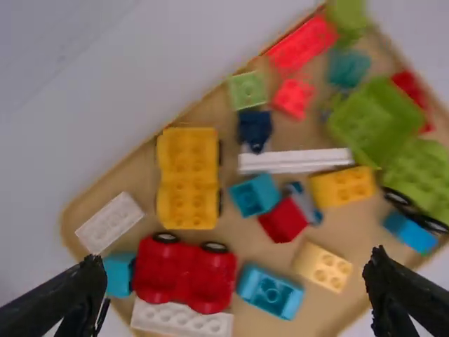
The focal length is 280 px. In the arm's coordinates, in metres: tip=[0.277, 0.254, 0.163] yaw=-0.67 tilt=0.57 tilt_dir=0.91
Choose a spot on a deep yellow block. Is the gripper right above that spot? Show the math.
Deep yellow block: at (342, 185)
Going straight down, the gripper lands at: (232, 225)
Gap right in the image ≈ 0.108 m
Gap up in the image ≈ 0.041 m
Image right, in the arm's axes = (cos(yaw), sin(yaw)) = (cos(-0.67), sin(-0.67)) = (0.784, -0.621)
Image up, in the arm's axes = (-sin(yaw), cos(yaw)) = (0.621, 0.784)
Move = gap right · image right + gap up · image up = 0.108 · (0.784, -0.621) + 0.041 · (0.621, 0.784) = (0.110, -0.035) m
Goal = tip + move = (0.277, 0.254) + (0.110, -0.035) = (0.387, 0.219) m
Length of the move = √(0.110² + (-0.035)²) = 0.115 m
Lined up (within 0.02 m)? 0.115 ≥ 0.02, so no
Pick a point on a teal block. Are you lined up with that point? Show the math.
Teal block: at (271, 291)
Going straight down, the gripper lands at: (232, 225)
Gap right in the image ≈ 0.037 m
Gap up in the image ≈ -0.061 m
Image right, in the arm's axes = (cos(yaw), sin(yaw)) = (cos(-0.67), sin(-0.67)) = (0.784, -0.621)
Image up, in the arm's axes = (-sin(yaw), cos(yaw)) = (0.621, 0.784)
Move = gap right · image right + gap up · image up = 0.037 · (0.784, -0.621) + (-0.061) · (0.621, 0.784) = (-0.009, -0.071) m
Goal = tip + move = (0.277, 0.254) + (-0.009, -0.071) = (0.268, 0.183) m
Length of the move = √((-0.009)² + (-0.071)²) = 0.072 m
Lined up (within 0.02 m)? 0.072 ≥ 0.02, so no
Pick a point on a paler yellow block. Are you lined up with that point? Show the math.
Paler yellow block: at (322, 267)
Going straight down, the gripper lands at: (232, 225)
Gap right in the image ≈ 0.087 m
Gap up in the image ≈ -0.038 m
Image right, in the arm's axes = (cos(yaw), sin(yaw)) = (cos(-0.67), sin(-0.67)) = (0.784, -0.621)
Image up, in the arm's axes = (-sin(yaw), cos(yaw)) = (0.621, 0.784)
Move = gap right · image right + gap up · image up = 0.087 · (0.784, -0.621) + (-0.038) · (0.621, 0.784) = (0.045, -0.084) m
Goal = tip + move = (0.277, 0.254) + (0.045, -0.084) = (0.322, 0.170) m
Length of the move = √(0.045² + (-0.084)²) = 0.095 m
Lined up (within 0.02 m)? 0.095 ≥ 0.02, so no
